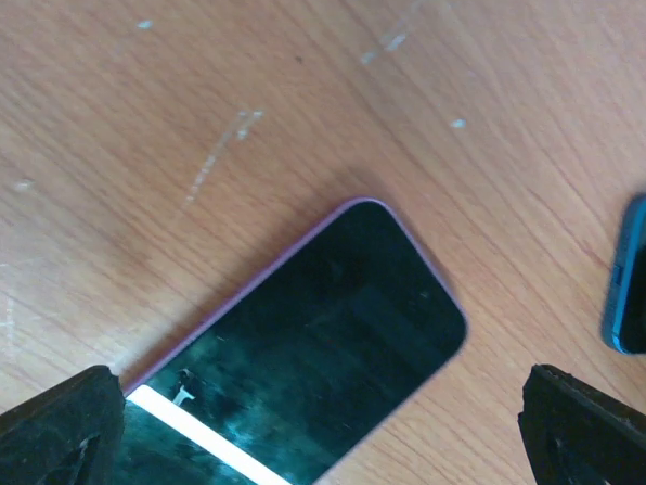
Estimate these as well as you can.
I want to know how far point (279, 163) is from the camera. Its depth is about 132 mm.
Give me the difference in range between point (469, 89) and point (66, 445), the first being farther. Point (469, 89) is farther by 72 mm.
If I'm looking through this camera, how far away is the phone located at (330, 344)? Depth: 142 mm.
Point (325, 415) vs point (18, 471), which is nearer the lens? Should be point (18, 471).
Is it point (47, 139) or point (542, 439) that's farther from the camera? Point (47, 139) is further away.
Calculate the distance from the phone located at (330, 344) to point (542, 439). 70 mm or so.
How far is point (18, 471) to point (47, 139)? Just about 84 mm.
